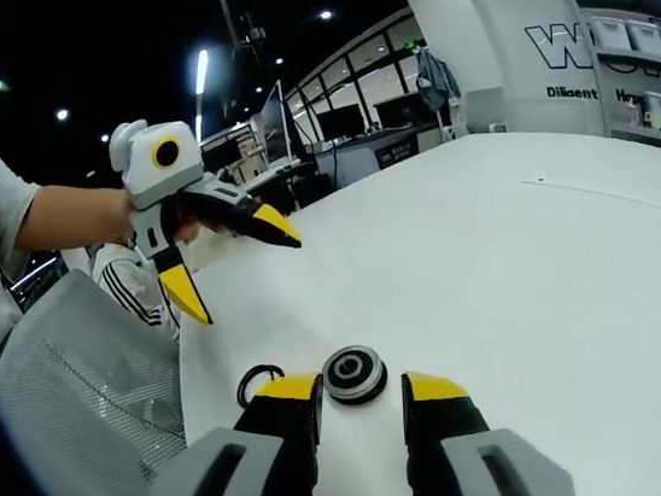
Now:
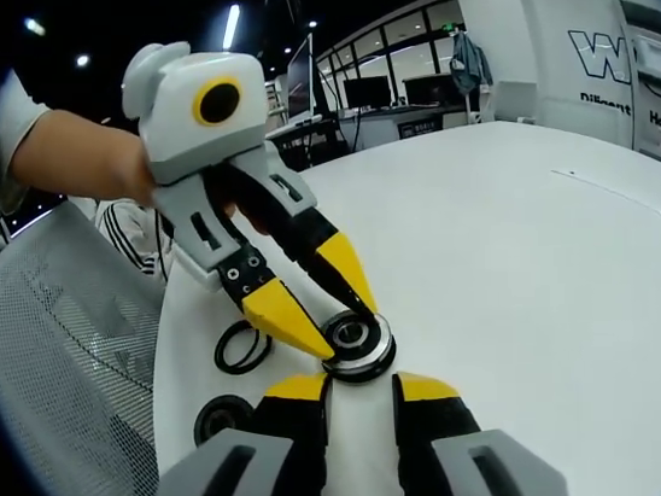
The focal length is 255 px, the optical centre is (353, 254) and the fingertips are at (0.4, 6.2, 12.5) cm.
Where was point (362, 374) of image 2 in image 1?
[361, 397]
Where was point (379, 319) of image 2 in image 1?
[369, 352]
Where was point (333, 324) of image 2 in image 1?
[334, 360]
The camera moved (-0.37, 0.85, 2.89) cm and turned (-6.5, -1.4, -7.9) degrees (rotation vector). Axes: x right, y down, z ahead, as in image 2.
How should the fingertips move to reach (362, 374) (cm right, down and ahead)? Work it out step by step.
Same point in image 1: (361, 397)
Lens distortion: too large to triangulate
Depth by eye ~ 11.8 cm
Right of the camera ~ 0.4 cm
Down from the camera ~ 6.0 cm
From the fingertips = (right, down, depth) - fingertips = (0.4, 6.0, 11.8) - (0.4, 6.2, 12.5) = (0.0, -0.2, -0.7) cm
If I closed now, would that point be between the fingertips? yes
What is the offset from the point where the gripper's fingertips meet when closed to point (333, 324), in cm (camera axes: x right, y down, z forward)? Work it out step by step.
Same point in image 1: (334, 360)
Lens distortion: small
Without the rotation = (334, 360) rotated by (6.5, 1.4, 7.9) degrees = (329, 324)
Parallax in x = 329 - 333 = -4 px, too small to triangulate
Depth by eye ~ 13.8 cm
Right of the camera = (x - centre x) * depth / focal length = (333 - 353) * 13.8 / 255 = -1.1 cm
Down from the camera = (y - centre y) * depth / focal length = (324 - 254) * 13.8 / 255 = 3.8 cm
From the fingertips = (right, down, depth) - fingertips = (-1.1, 3.8, 13.8) - (0.4, 6.2, 12.5) = (-1.5, -2.4, 1.3) cm
If I closed now, would that point be between the fingertips? no
